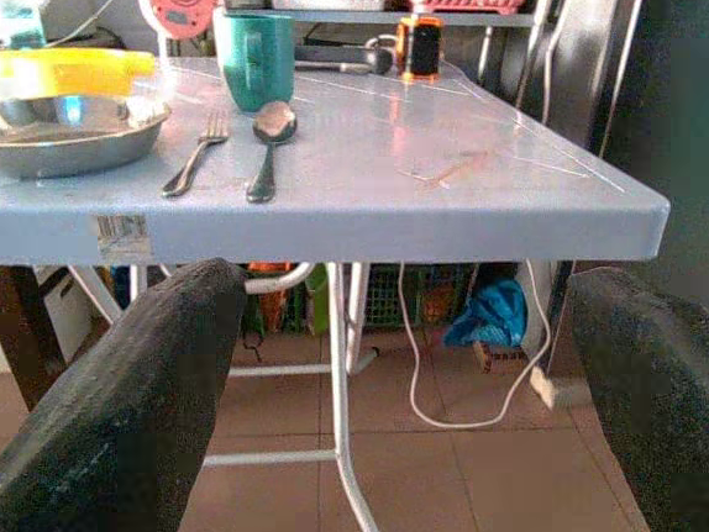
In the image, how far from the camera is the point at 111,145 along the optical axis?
0.344m

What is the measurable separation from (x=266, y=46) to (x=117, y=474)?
0.487 meters

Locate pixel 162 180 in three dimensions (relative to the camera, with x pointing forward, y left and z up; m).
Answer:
(0.350, 0.135, 0.060)

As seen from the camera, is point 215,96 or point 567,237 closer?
point 567,237

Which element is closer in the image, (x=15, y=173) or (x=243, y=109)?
(x=15, y=173)

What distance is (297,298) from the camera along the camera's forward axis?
1.230 m

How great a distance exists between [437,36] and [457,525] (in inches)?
32.77

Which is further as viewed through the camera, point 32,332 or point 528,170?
point 32,332

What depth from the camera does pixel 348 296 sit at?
87.2cm

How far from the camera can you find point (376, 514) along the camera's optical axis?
3.025 ft

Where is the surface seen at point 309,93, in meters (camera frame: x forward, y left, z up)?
(0.640, 0.058, 0.223)

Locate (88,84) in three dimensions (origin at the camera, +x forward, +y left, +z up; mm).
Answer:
(459, 248, 169)

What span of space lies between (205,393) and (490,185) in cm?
31.9

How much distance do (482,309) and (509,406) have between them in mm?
241

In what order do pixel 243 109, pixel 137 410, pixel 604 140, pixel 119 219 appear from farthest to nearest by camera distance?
pixel 604 140 → pixel 243 109 → pixel 119 219 → pixel 137 410

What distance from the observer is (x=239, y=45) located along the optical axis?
19.12 inches

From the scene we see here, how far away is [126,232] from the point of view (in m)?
0.316

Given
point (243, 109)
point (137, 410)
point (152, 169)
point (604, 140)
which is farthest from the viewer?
point (604, 140)

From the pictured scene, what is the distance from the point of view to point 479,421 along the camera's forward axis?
3.629 ft

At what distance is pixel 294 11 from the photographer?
920mm

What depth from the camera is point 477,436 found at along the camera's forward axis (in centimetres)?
107.4

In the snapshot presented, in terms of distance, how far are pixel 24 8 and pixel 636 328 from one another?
3.797 feet

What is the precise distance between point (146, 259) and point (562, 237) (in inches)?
10.97
